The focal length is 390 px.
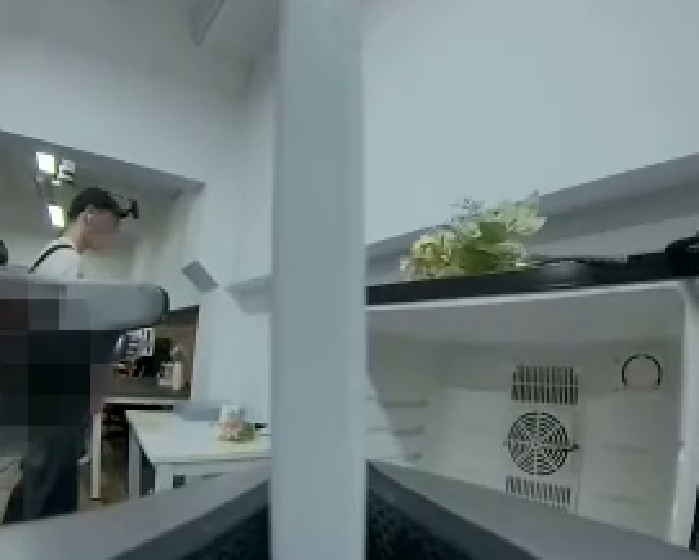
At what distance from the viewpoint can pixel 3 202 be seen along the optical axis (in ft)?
11.786

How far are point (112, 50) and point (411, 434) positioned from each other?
8.558 feet

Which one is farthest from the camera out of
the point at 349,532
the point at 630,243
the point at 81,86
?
the point at 81,86

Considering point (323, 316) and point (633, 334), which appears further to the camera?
point (633, 334)

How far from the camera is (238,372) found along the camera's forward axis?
6.670 feet

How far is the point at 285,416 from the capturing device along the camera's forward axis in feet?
0.241

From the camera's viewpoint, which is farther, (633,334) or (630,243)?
(630,243)

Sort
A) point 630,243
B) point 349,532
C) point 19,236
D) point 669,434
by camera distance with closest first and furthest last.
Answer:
point 349,532, point 669,434, point 630,243, point 19,236

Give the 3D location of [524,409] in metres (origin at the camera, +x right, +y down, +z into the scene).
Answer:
(0.226, 0.166, 0.466)

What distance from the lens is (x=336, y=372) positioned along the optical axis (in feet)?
0.239

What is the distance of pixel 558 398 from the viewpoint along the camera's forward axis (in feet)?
1.428

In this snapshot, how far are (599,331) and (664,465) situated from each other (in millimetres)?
164

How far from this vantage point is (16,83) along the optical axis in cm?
155.6

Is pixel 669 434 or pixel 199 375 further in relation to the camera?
pixel 199 375

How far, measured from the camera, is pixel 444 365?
1.877 feet

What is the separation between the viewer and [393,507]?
83 millimetres

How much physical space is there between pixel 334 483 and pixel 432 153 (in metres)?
1.117

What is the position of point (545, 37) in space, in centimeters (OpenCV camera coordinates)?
(49.1, -59.9, 82.0)

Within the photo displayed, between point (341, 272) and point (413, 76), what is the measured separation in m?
1.311

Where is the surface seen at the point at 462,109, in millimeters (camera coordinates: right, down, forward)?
(318, -473, 1014)

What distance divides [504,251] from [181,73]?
2.530m

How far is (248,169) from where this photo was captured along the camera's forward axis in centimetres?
215.5

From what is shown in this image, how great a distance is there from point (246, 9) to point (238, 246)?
1466mm
